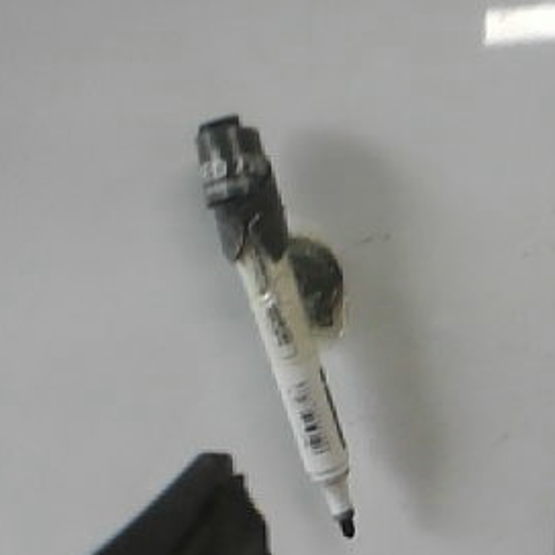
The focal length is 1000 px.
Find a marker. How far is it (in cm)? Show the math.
Location: (239, 186)
Opposite edges: (220, 118), (335, 520)
Apparent size = √((335 - 220)² + (520 - 118)²) = 418 px
True size ≈ 13.3 cm
Distance = focal length × true size / apparent size = 1000 × 13.3 / 418 = 31.8 cm
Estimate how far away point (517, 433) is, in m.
0.337
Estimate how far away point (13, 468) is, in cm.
34.2
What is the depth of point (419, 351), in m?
0.332
